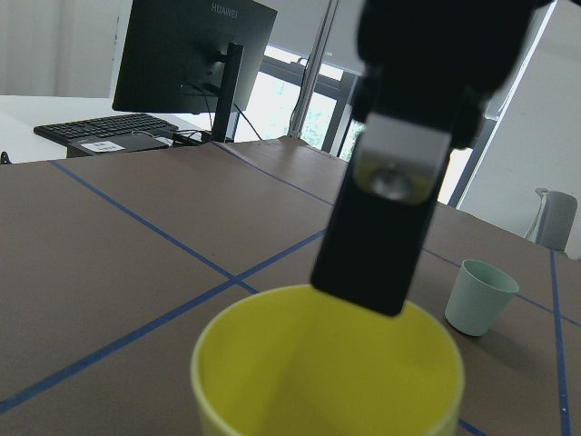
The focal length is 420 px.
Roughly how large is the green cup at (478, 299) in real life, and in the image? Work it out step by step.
Real size: about 10.3 cm
Opposite edges: (463, 331), (495, 267)
Apparent size = sqrt((495 - 463)^2 + (331 - 267)^2) = 72 px
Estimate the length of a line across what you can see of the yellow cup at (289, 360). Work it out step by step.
Real size: about 6.8 cm
Opposite edges: (192, 360), (460, 360)
Apparent size = 460 - 192 = 268 px
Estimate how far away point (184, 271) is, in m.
0.521
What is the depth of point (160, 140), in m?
1.124
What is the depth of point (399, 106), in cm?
8.6
